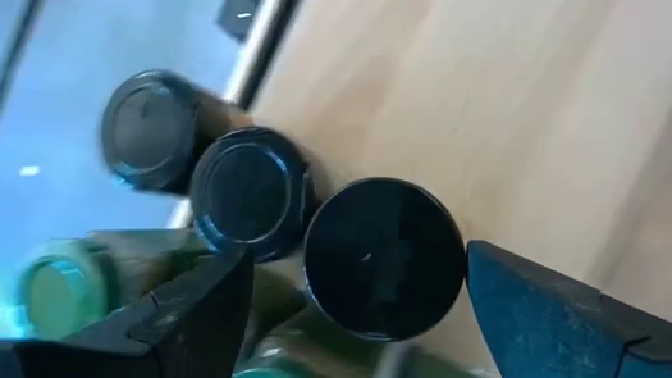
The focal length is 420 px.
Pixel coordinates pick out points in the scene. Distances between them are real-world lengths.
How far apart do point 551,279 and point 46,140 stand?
5.604ft

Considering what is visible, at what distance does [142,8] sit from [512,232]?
1.48 meters

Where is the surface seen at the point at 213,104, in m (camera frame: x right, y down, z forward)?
(-0.044, -0.030, 0.147)

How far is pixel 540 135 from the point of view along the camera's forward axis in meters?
0.21

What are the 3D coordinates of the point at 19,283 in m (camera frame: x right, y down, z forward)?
(-0.116, 0.035, 0.146)

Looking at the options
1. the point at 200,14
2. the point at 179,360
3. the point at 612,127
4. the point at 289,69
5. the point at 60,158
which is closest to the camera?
the point at 179,360

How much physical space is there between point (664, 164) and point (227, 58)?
46.57 inches

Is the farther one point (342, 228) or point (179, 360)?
point (342, 228)

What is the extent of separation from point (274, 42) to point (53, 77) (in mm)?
1548

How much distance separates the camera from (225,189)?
13.0 cm

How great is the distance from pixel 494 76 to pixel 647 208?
4.45 inches

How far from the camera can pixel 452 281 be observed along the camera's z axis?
10.6 centimetres

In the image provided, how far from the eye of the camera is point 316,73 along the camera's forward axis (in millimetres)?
238

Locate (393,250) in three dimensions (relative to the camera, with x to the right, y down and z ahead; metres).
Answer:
(0.015, 0.016, 0.108)

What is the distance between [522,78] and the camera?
8.28 inches

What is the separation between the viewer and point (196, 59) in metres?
1.26

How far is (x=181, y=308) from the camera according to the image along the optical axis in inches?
2.65

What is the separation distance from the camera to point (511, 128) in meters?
0.21

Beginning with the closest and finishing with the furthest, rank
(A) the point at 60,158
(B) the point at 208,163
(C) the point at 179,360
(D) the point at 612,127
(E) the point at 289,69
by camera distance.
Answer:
1. (C) the point at 179,360
2. (B) the point at 208,163
3. (D) the point at 612,127
4. (E) the point at 289,69
5. (A) the point at 60,158

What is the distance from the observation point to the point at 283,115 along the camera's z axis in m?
0.24

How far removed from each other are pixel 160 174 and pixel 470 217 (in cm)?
14.8

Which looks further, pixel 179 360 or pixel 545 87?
pixel 545 87

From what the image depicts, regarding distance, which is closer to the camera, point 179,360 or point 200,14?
point 179,360
